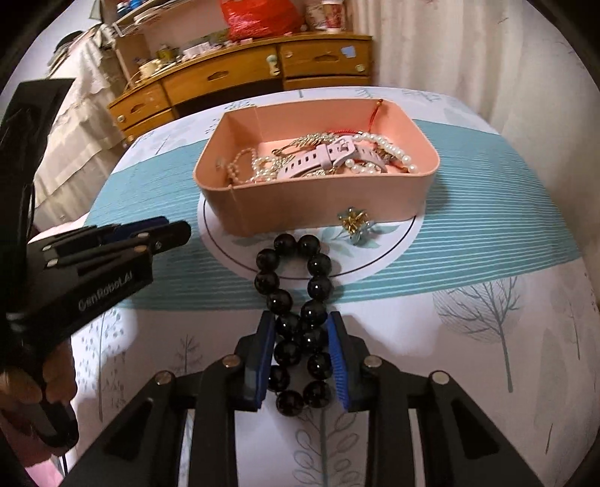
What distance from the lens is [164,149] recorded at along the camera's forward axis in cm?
27.3

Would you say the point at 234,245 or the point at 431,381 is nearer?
the point at 431,381

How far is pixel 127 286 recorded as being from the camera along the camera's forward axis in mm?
79

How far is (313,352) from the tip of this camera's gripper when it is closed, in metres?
0.022

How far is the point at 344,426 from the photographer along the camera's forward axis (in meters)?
0.099

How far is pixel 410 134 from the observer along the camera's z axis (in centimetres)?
16.2

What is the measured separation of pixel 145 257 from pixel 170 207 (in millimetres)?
131

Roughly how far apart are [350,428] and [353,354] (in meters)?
0.061

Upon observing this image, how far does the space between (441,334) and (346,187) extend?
109 mm

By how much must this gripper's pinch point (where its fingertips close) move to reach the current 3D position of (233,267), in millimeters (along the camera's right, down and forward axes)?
(-49, -30, 28)

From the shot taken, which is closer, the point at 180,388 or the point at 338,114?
the point at 180,388

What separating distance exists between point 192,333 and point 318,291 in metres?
0.088

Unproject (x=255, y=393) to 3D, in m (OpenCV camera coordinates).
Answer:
(-0.015, 0.043, 0.063)

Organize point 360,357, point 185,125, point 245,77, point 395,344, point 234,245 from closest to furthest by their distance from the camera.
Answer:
point 360,357 → point 395,344 → point 234,245 → point 185,125 → point 245,77

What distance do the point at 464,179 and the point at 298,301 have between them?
202mm

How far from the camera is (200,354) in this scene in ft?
0.419

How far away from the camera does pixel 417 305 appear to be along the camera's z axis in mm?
128

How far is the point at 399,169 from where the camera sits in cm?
18.5

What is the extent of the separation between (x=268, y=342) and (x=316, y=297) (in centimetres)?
4.8

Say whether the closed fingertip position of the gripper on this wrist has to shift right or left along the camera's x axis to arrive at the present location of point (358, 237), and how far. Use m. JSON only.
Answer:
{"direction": "right", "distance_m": 0.039}

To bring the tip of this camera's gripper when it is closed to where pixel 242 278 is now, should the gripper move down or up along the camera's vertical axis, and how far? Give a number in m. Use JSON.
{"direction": "up", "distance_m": 0.023}

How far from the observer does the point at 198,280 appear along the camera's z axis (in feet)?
0.509

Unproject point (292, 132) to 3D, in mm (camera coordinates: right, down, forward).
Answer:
(-9, -135, 219)

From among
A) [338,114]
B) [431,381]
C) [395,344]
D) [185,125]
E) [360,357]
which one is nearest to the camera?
[431,381]

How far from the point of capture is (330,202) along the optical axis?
0.467 ft

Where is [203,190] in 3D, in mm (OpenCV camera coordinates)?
(-63, -43, 134)
